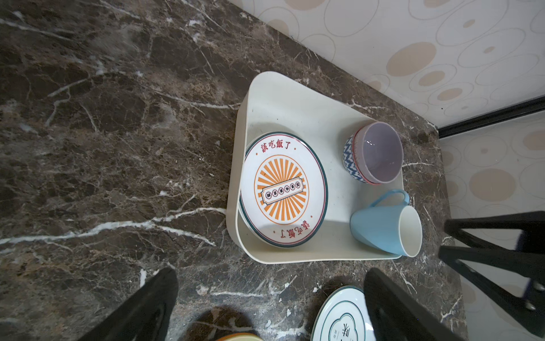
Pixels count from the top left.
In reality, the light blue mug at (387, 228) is 4in wide.
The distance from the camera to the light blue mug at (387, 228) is 13in.
